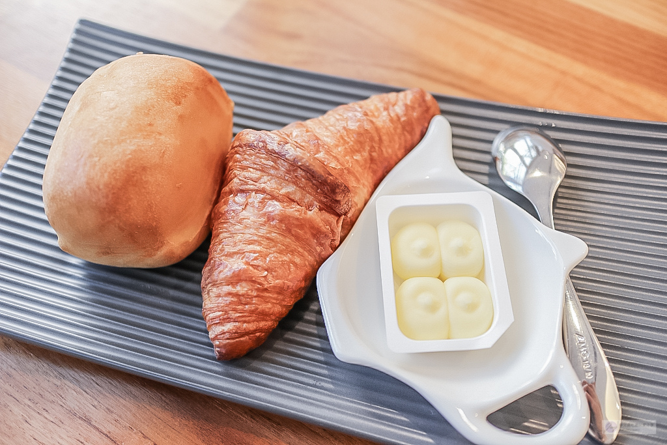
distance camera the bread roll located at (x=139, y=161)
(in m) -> 0.23 metres.
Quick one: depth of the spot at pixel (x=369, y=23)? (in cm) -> 34 centimetres.
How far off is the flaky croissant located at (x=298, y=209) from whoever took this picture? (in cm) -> 25 centimetres.
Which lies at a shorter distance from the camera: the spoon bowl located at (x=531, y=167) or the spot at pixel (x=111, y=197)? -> The spot at pixel (x=111, y=197).
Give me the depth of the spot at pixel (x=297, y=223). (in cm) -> 25 centimetres.
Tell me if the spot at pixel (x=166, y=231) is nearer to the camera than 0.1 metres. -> No.
